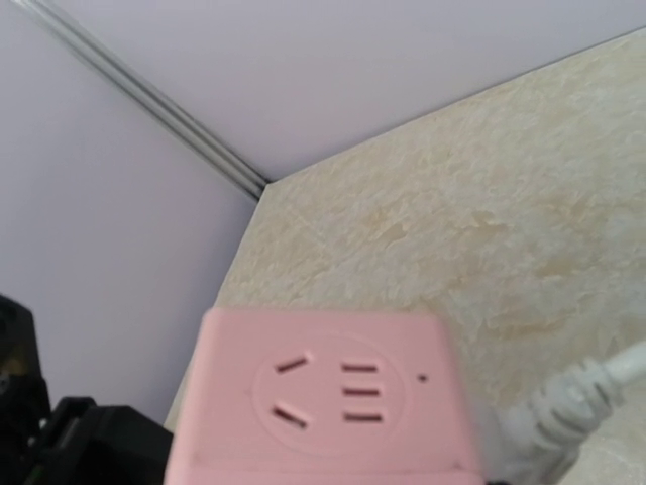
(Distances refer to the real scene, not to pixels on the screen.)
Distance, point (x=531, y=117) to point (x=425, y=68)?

159 mm

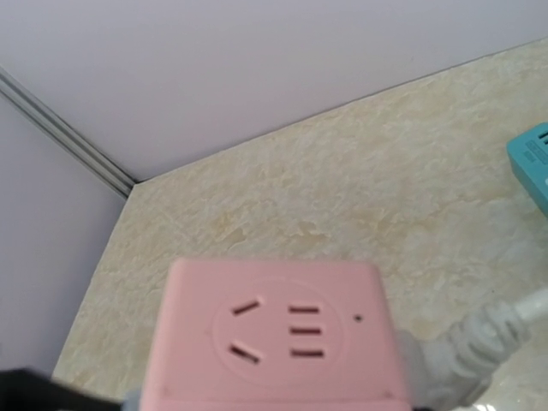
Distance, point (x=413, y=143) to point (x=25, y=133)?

670 mm

